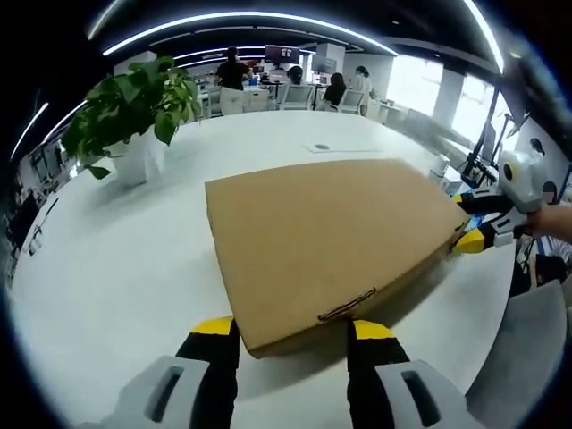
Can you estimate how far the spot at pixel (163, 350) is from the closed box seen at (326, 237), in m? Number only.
0.198
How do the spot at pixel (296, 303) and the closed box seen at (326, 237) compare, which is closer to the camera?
spot at pixel (296, 303)
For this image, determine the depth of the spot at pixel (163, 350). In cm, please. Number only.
13.0
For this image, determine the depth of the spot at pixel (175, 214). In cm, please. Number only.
26.7
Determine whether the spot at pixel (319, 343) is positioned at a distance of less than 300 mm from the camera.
yes
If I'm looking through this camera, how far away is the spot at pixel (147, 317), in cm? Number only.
15.0
